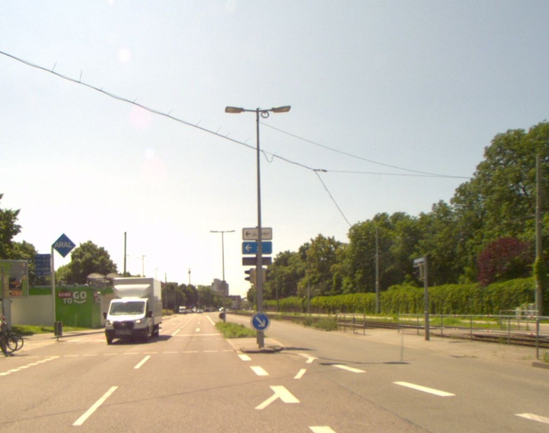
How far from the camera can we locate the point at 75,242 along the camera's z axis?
36139 millimetres

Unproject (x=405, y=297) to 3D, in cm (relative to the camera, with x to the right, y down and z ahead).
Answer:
(1303, 864, 4972)

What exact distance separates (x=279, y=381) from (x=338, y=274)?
7133cm

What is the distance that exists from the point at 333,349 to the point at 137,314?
30.9 feet

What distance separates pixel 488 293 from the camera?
37.2m

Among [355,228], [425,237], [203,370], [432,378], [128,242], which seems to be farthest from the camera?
[355,228]

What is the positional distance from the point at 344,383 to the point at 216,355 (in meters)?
6.27

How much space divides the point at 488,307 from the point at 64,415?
3626cm

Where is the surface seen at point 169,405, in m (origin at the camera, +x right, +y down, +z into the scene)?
(-1.77, 3.17, 7.13)

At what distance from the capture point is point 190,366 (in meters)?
11.9

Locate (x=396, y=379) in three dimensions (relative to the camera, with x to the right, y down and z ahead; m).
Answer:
(2.58, 3.54, 9.99)

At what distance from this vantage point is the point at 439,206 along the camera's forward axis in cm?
5772

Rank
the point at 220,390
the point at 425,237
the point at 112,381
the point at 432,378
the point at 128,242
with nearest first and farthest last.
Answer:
1. the point at 220,390
2. the point at 112,381
3. the point at 432,378
4. the point at 128,242
5. the point at 425,237

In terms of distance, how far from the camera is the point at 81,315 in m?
38.2

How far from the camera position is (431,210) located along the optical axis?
65.5 metres

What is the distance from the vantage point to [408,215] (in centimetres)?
6829

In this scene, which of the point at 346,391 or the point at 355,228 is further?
the point at 355,228

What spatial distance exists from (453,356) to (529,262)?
86.9 ft

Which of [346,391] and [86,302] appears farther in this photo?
[86,302]

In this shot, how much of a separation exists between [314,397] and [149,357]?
335 inches

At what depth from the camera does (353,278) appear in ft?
233

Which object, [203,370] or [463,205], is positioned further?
[463,205]

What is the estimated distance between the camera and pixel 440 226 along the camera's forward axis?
57572mm
